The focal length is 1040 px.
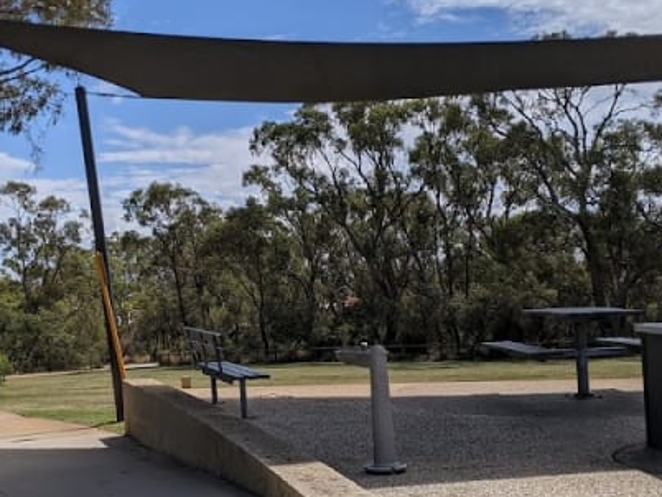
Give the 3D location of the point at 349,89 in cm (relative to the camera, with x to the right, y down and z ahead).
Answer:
(21, -179, 1189)

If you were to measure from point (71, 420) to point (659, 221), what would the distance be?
64.3ft

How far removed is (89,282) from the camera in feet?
167

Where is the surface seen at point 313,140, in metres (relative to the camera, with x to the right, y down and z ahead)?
(-0.52, -3.22, 31.42)

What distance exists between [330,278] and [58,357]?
1113 centimetres

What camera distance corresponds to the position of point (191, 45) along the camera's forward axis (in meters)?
9.77

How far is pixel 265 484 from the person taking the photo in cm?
686

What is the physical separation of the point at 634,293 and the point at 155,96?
21.4m

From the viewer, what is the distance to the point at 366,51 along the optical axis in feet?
33.8

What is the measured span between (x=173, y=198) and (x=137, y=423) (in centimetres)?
2594

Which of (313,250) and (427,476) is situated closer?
(427,476)

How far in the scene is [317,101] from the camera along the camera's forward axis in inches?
488

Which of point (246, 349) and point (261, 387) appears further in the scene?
point (246, 349)

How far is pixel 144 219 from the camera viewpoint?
38.0 metres

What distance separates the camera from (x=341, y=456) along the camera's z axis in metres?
8.49

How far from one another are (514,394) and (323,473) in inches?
254

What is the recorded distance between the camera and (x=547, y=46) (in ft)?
34.7

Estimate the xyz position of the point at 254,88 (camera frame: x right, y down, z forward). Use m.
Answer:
(-0.85, -1.77, 11.61)

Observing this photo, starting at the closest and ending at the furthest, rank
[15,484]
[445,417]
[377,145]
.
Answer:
[15,484] → [445,417] → [377,145]

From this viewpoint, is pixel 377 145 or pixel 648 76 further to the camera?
pixel 377 145

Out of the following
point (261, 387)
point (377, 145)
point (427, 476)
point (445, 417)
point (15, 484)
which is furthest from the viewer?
point (377, 145)

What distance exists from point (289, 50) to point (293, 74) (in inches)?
35.4

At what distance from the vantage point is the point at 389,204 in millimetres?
32366
